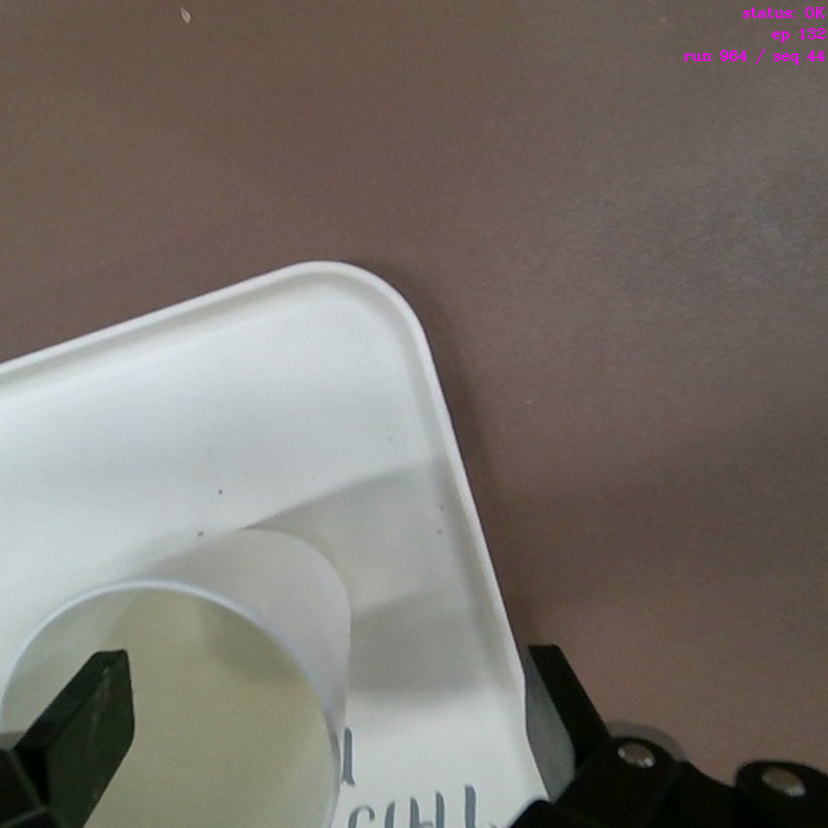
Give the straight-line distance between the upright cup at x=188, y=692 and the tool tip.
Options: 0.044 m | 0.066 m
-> 0.066 m
